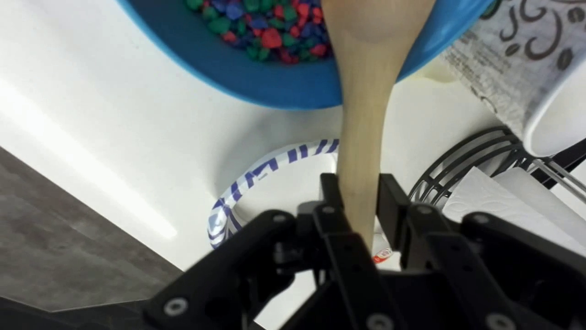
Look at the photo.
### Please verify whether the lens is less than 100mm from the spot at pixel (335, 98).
Nope

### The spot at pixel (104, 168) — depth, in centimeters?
21.3cm

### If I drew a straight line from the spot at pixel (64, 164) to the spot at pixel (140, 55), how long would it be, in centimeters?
8.5cm

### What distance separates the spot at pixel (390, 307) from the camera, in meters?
0.073m

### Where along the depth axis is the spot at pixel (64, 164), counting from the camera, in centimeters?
20.1cm

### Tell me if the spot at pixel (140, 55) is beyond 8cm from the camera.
Yep

